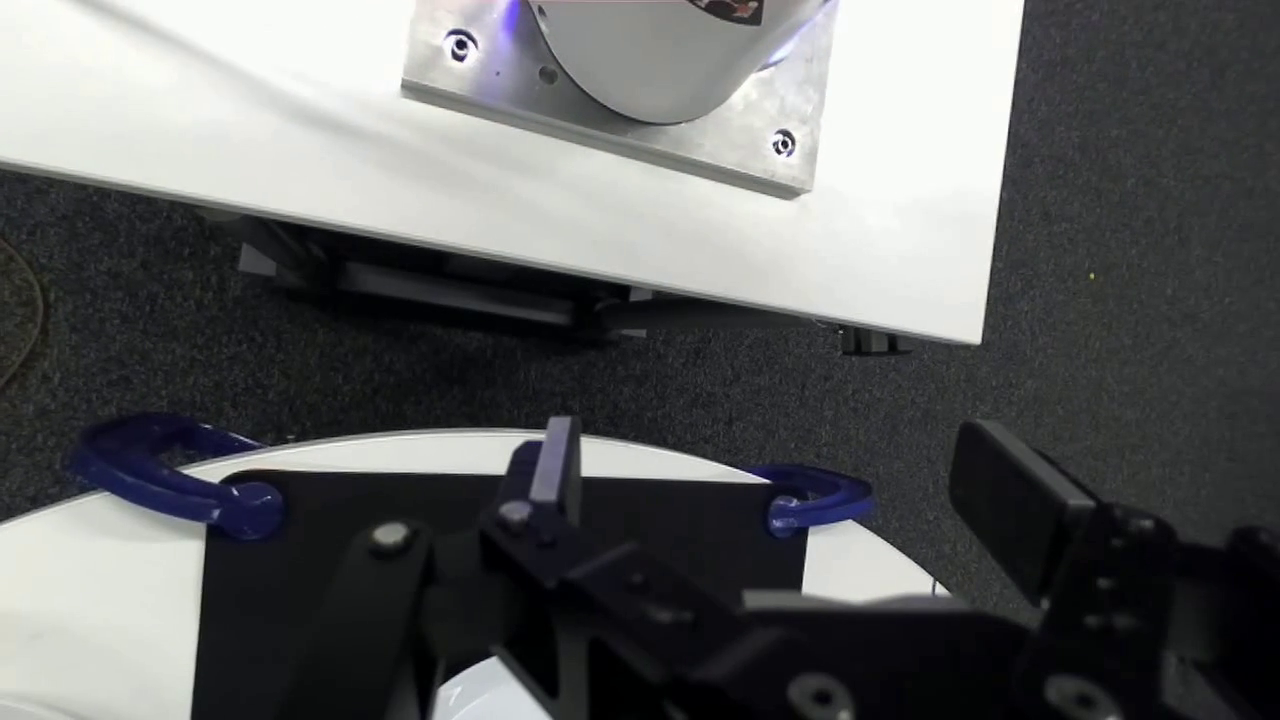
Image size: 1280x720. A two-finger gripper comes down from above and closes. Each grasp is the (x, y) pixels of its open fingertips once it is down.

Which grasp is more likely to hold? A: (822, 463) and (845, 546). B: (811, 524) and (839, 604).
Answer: A

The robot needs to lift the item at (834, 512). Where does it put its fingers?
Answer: [[821, 483], [822, 532]]

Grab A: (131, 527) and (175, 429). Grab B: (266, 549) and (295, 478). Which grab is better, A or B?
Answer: A

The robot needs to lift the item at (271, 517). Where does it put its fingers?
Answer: [[163, 525], [195, 450]]

